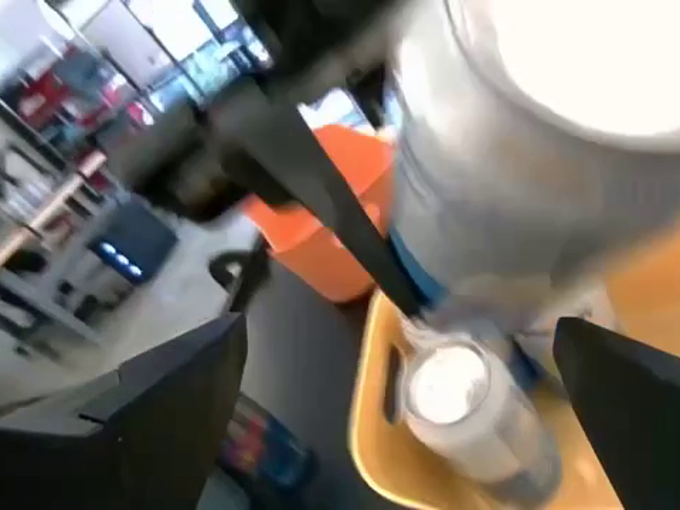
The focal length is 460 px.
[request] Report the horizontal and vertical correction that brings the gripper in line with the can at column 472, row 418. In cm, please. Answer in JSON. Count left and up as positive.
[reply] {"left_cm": -4.6, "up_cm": -9.9}
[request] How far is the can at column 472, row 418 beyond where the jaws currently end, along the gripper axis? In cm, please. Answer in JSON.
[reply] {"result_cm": 9.4}
